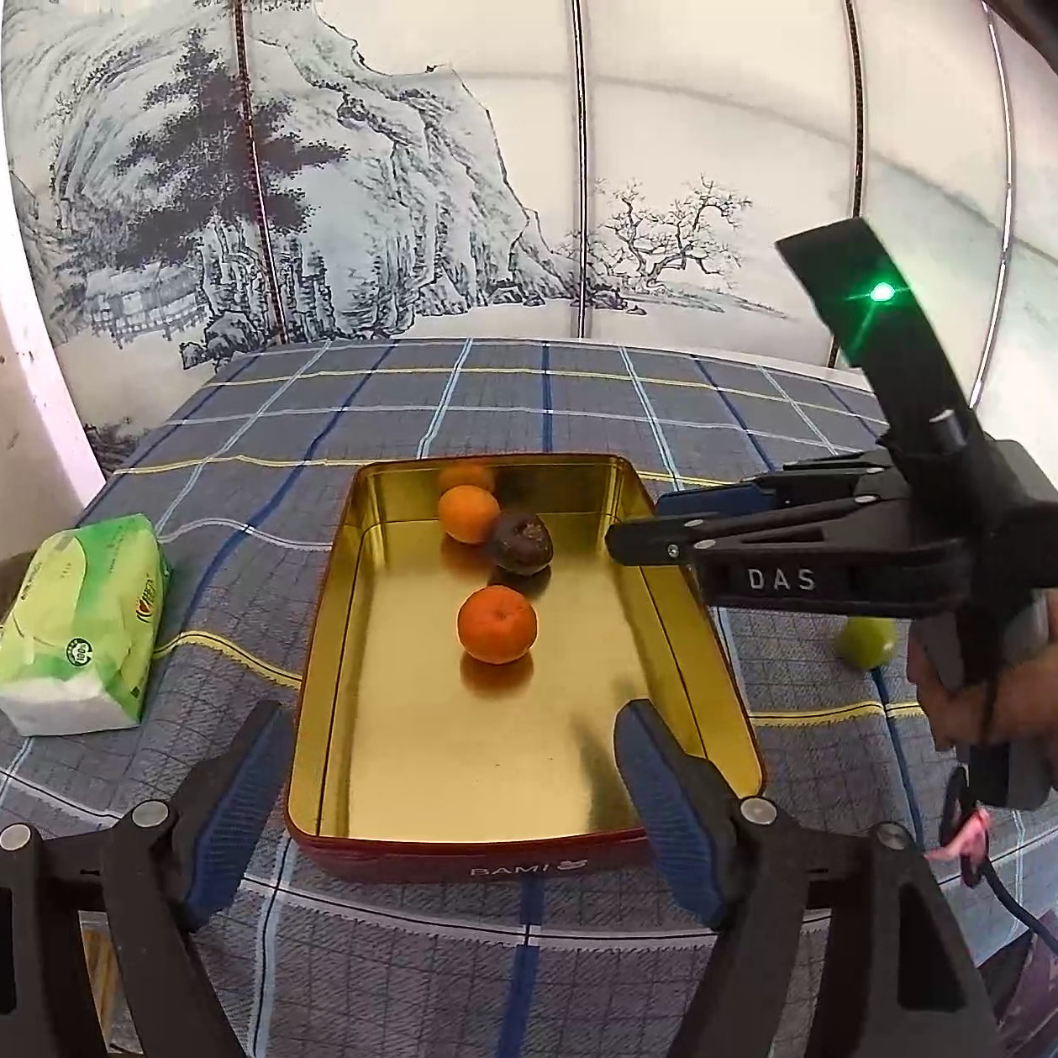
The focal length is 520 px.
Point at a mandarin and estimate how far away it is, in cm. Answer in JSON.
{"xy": [498, 623], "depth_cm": 24.5}
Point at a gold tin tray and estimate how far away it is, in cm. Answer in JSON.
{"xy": [423, 744], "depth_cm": 23.1}
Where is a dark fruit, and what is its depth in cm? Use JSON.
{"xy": [522, 544], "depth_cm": 29.5}
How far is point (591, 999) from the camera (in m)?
0.142
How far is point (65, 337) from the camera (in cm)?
69.8
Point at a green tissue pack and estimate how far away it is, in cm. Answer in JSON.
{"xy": [69, 669], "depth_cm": 21.3}
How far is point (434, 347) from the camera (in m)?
0.644
